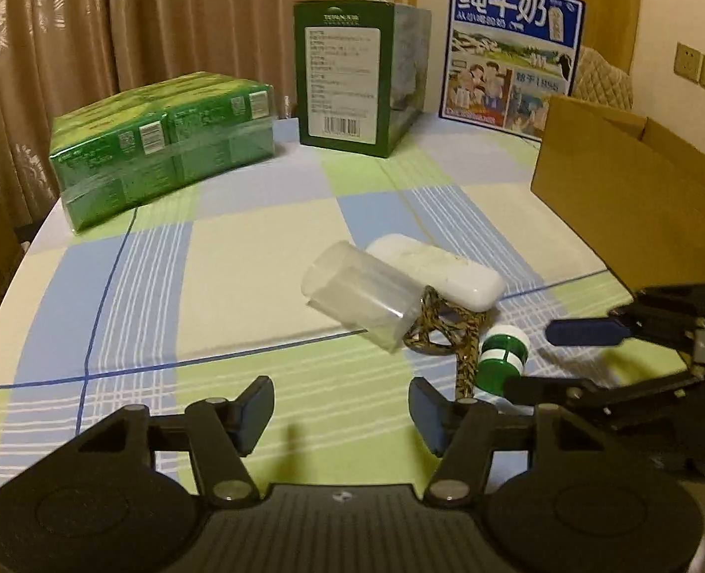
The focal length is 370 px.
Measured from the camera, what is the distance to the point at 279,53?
112.3cm

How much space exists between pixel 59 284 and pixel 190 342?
0.552ft

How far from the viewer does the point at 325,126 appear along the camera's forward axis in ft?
1.476

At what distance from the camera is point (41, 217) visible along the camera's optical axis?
3.719 ft

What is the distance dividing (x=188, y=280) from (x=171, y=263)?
32 mm

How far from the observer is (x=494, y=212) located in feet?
1.211

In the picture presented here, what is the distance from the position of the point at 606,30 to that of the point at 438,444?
1011 millimetres

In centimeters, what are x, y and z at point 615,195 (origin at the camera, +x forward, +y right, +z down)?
(28.2, 25.1, -8.8)

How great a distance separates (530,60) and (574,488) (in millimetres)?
639

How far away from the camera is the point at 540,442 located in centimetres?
7.2

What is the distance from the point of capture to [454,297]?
0.777 feet

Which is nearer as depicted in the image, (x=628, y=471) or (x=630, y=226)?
(x=628, y=471)

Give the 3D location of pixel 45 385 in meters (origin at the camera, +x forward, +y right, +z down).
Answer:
(0.191, -0.218, 0.070)

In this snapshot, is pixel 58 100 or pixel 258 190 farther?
pixel 58 100

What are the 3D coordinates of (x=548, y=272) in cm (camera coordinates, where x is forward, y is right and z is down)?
(30.2, 17.6, -1.4)

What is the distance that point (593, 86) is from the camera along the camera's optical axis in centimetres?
61.5

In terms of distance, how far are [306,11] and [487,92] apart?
1.120 feet

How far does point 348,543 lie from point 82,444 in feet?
0.208

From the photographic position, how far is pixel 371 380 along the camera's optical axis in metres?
0.219

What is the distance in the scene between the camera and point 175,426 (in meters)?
0.085

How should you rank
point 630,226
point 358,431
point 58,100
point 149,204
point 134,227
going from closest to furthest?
point 358,431 → point 630,226 → point 134,227 → point 149,204 → point 58,100

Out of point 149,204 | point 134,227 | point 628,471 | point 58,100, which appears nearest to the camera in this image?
point 628,471

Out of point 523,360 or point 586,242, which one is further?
point 586,242
